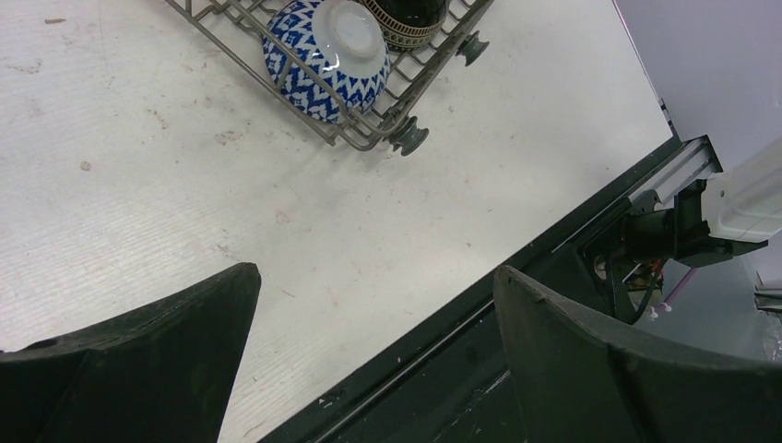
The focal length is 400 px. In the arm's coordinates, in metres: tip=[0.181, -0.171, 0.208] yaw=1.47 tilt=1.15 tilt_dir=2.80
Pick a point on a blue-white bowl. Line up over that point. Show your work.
Blue-white bowl: at (326, 28)
Going straight down, the gripper lands at: (269, 291)
Offset right in the image: about 0.016 m
Offset up in the image: about 0.201 m
Image right, in the arm's axes = (cos(yaw), sin(yaw)) = (cos(1.47), sin(1.47)) = (0.101, 0.995)
Image up, in the arm's axes = (-sin(yaw), cos(yaw)) = (-0.995, 0.101)
Move = offset right * image right + offset up * image up = 0.016 * (0.101, 0.995) + 0.201 * (-0.995, 0.101) = (-0.198, 0.036) m
New position = tip + move = (0.181, -0.171) + (-0.198, 0.036) = (-0.017, -0.135) m
Length of the move = sqrt((-0.198)^2 + 0.036^2) = 0.201 m
Lined up before the move (within 0.02 m)? 0.201 >= 0.02, so no
